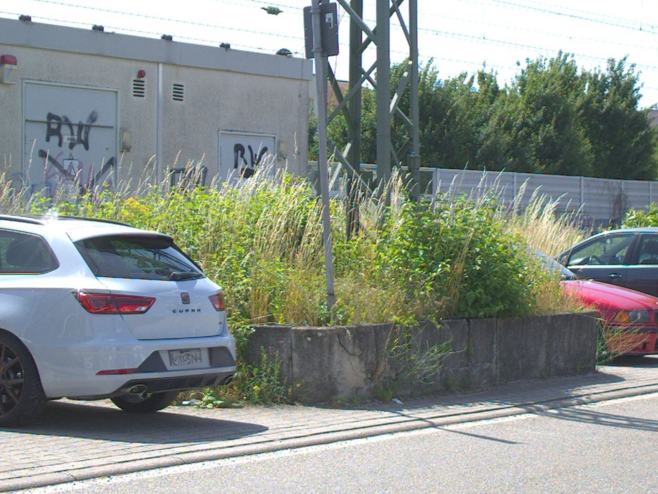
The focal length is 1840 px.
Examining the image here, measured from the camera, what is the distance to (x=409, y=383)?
14.9m

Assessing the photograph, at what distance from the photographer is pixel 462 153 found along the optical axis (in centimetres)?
6804

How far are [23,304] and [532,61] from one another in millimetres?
64706

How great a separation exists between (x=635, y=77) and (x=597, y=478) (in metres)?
69.6

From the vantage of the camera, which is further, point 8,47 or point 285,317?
point 8,47

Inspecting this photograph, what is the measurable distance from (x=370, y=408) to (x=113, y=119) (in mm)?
8146

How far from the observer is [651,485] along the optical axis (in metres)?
11.2

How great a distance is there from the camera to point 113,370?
12097 millimetres

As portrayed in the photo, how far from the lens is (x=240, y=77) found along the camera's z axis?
23385 millimetres

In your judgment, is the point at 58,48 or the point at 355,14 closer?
the point at 355,14

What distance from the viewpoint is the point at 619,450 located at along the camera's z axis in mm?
13061

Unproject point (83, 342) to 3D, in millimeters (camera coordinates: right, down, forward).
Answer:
(-1620, 624, 12154)

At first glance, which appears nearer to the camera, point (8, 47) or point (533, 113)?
point (8, 47)

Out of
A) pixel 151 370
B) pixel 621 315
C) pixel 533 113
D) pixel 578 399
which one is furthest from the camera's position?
pixel 533 113

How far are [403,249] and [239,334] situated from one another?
3018 millimetres

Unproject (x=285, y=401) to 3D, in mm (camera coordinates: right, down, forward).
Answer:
(-339, 1205, 14526)

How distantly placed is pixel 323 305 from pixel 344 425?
1544 mm

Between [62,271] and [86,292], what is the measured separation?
0.35 m

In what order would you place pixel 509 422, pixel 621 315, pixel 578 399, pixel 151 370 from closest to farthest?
pixel 151 370, pixel 509 422, pixel 578 399, pixel 621 315

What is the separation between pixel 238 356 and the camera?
509 inches

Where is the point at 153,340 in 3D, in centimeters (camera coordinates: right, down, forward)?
(-117, 62, 1228)

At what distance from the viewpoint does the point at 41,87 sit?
2060 cm

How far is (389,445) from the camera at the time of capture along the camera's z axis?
1288 centimetres
